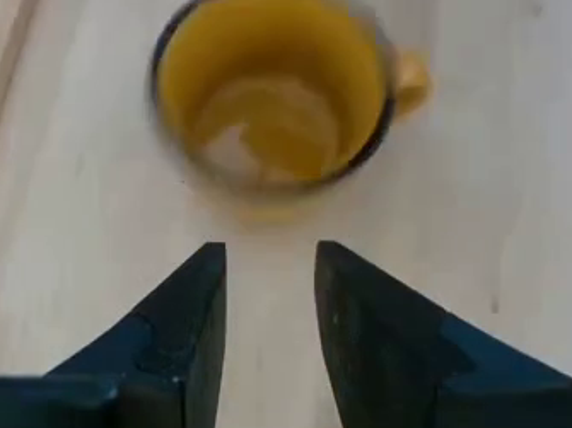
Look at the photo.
the translucent amber-yellow mug depth estimate:
13.0 inches
side shift to align with the translucent amber-yellow mug:
right by 1.2 inches
the handle forward separation from the fingertips along the gripper's axis:
8.3 inches
left/right shift for the handle:
right by 3.8 inches
